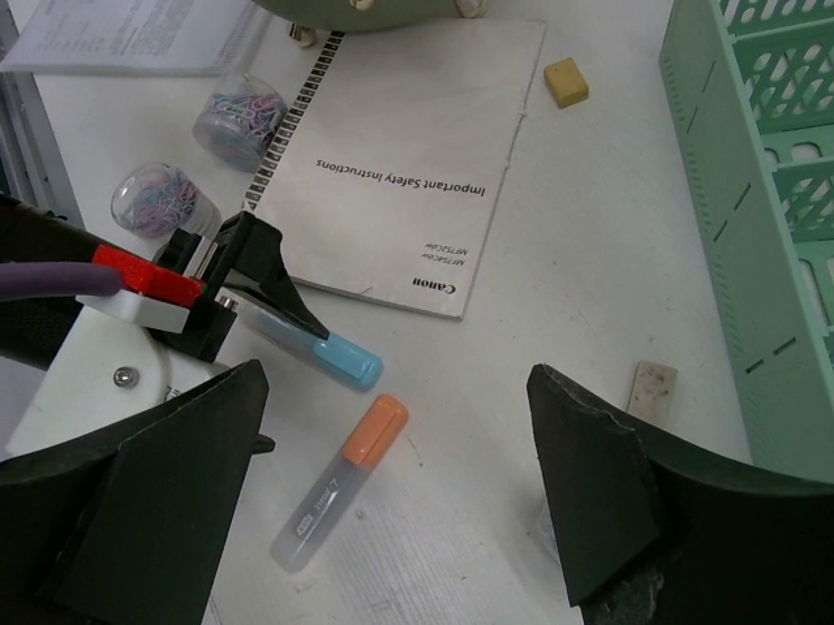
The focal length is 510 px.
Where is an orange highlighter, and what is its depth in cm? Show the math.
Position in the image: (345, 474)
Endpoints: (280, 566), (398, 401)
Apparent span = sqrt((398 - 280)^2 + (566 - 401)^2) = 203 px
Physical span: about 12.3 cm
Depth = focal length * physical span / apparent span = 510 * 12.3 / 203 = 30.9 cm
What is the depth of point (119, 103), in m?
0.498
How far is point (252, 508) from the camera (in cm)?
32.6
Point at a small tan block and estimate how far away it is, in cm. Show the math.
Position in the image: (563, 77)
Endpoints: (550, 90), (582, 75)
Apparent span = sqrt((582 - 550)^2 + (90 - 75)^2) = 35 px
Physical span: about 2.4 cm
Depth = focal length * physical span / apparent span = 510 * 2.4 / 35 = 35.0 cm
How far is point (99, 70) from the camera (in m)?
0.522
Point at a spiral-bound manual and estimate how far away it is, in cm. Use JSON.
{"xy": [378, 181], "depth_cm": 38.2}
